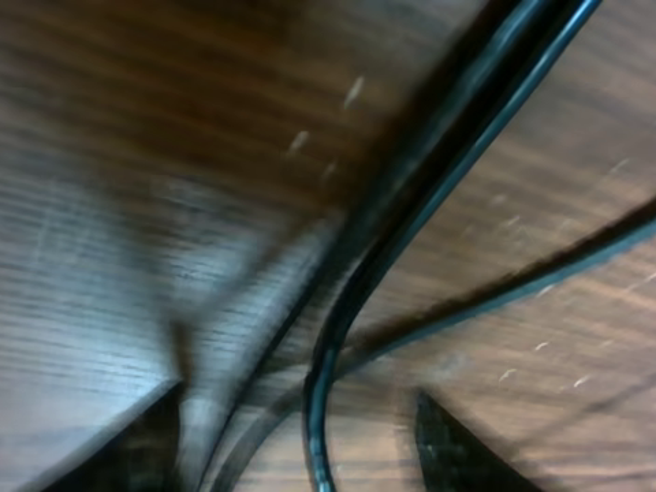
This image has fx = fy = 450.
Checking: how far is the spot at (79, 208) from my camera right now? Roughly is fine. Reply in plain English.
Answer: Close to 7 centimeters.
Which sits closer to the camera, the spot at (417, 211) or the spot at (614, 340), in this frame? Reply in plain English.
Answer: Pretty sure it's the spot at (417, 211).
I'm wondering how far the spot at (614, 340) is from the spot at (79, 208). Roughly is fine. Reply in plain English.
Answer: Close to 12 centimeters.
Which sits closer to the camera, the spot at (550, 269) or the spot at (197, 74), in this frame? Reply in plain English.
Answer: The spot at (197, 74) is the nearer one.
